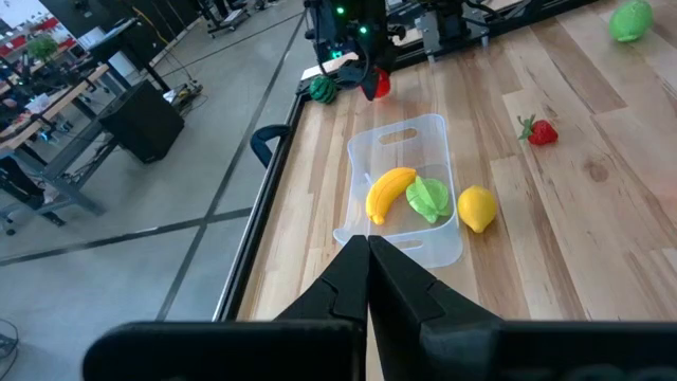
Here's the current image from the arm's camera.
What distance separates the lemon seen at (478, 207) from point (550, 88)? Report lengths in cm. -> 27.2 centimeters or so.
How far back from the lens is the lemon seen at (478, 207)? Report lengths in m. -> Roughly 0.393 meters from the viewpoint.
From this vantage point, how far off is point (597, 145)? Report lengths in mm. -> About 416 millimeters.
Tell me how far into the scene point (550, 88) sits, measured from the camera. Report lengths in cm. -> Approximately 52.0 centimeters.
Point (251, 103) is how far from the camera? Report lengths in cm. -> That's 341.1 centimeters.
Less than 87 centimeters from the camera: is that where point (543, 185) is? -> Yep
